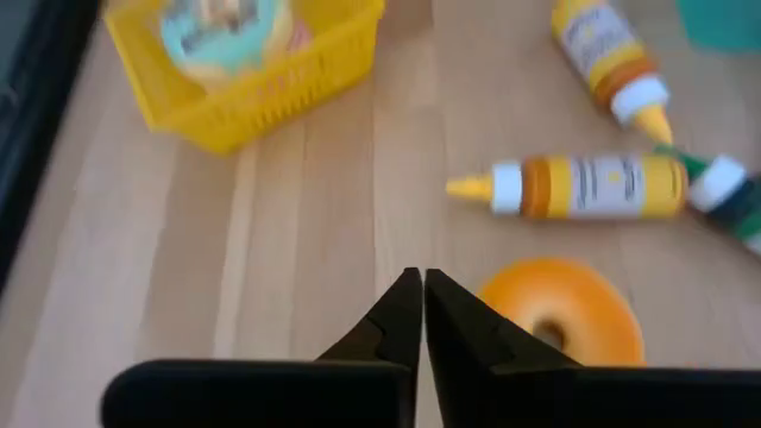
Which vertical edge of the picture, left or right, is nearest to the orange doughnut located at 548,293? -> Right.
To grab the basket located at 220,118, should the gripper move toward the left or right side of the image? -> Left.
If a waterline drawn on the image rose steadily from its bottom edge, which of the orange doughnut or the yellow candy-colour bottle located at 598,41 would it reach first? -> The orange doughnut.
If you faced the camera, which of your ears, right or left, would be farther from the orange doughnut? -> Right.
